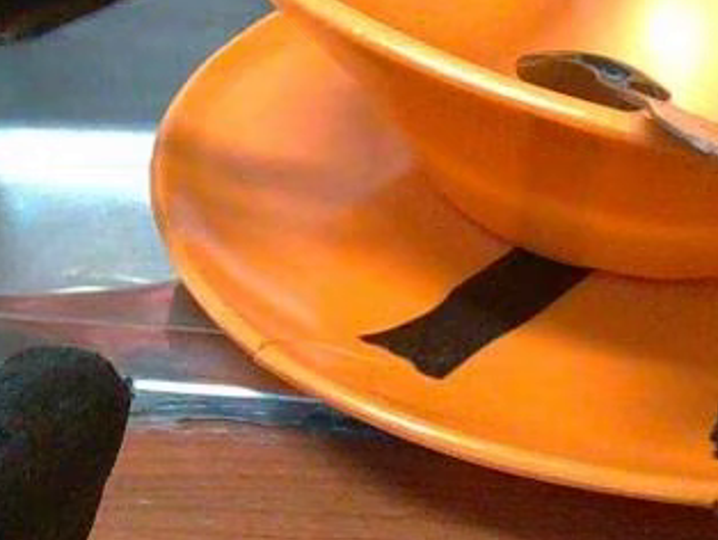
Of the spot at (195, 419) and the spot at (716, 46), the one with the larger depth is the spot at (716, 46).
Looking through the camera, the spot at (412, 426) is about five inches away.
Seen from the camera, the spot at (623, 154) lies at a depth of six inches.
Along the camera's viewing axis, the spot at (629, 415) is six inches out.
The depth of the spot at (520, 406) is six inches.
